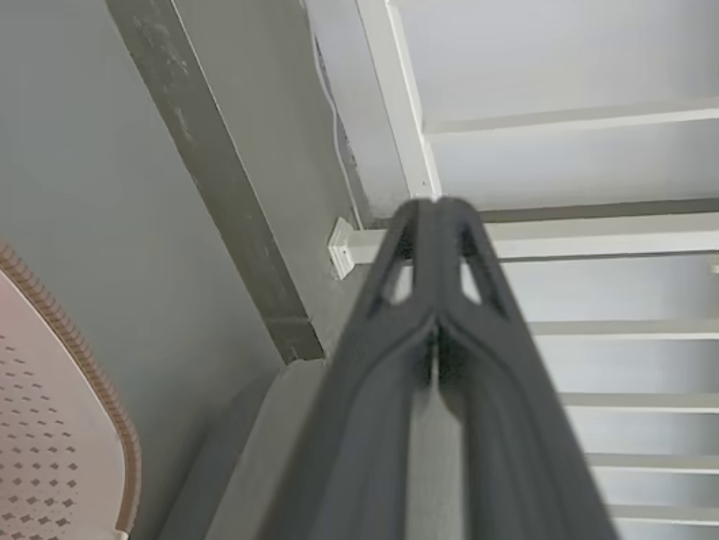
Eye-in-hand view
range to the spot at pixel (196,306) (centimeters): 84.2
the spot at pixel (674,110) depth from viewpoint (centimeters): 76.6
the spot at pixel (663,438) depth from viewpoint (centimeters): 135.2
camera range to the spot at pixel (586,271) (centimeters): 119.7
the spot at pixel (68,26) distance from viewpoint (centimeters): 63.9
larger camera distance the spot at pixel (182,480) or the spot at pixel (336,133): spot at pixel (336,133)
the spot at pixel (68,26) ↔ the spot at pixel (586,271) distance (centimeters): 92.6
